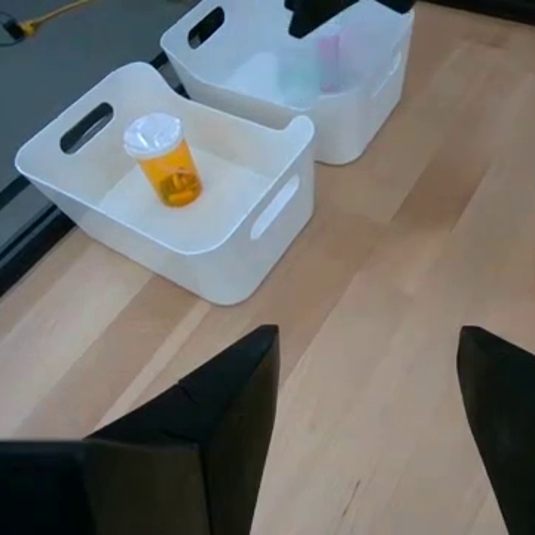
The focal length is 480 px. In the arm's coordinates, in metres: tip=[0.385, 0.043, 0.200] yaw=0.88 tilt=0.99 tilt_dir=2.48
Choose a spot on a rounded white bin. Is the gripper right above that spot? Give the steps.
Rounded white bin: at (235, 237)
Spot straight below the gripper: (359, 520)
Error right in the image ≈ -0.071 m
Error up in the image ≈ 0.147 m
Image right, in the arm's axes = (cos(yaw), sin(yaw)) = (cos(0.88), sin(0.88)) = (0.637, 0.771)
Image up, in the arm's axes = (-sin(yaw), cos(yaw)) = (-0.771, 0.637)
Move = error right · image right + error up · image up = -0.071 · (0.637, 0.771) + 0.147 · (-0.771, 0.637) = (-0.159, 0.039) m
Target = tip + move = (0.385, 0.043) + (-0.159, 0.039) = (0.226, 0.082) m
Distance to move = √((-0.159)² + 0.039²) = 0.164 m
Lined up (within 0.02 m)? 0.164 ≥ 0.02, so no
